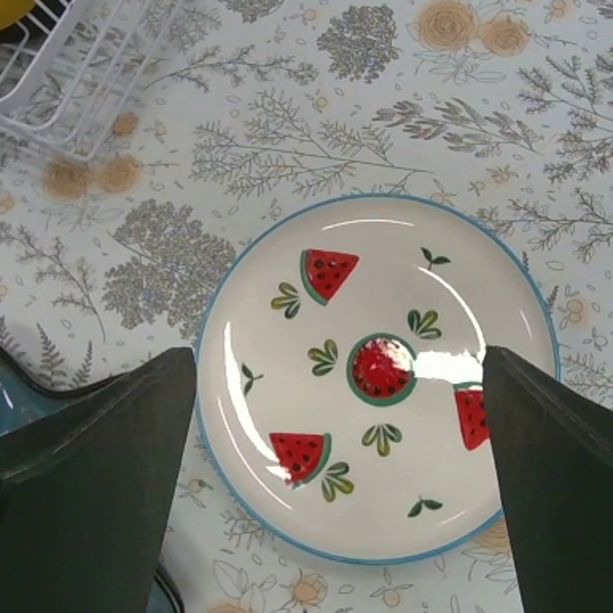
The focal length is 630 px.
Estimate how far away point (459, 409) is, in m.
0.346
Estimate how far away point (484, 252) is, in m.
0.357
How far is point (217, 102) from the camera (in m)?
0.443
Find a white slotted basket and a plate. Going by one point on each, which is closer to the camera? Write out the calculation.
White slotted basket: pixel (104, 53), depth ~ 47.2 cm
Plate: pixel (351, 324), depth ~ 36.9 cm
Compare the depths: 36.9 < 47.2
Closer: plate
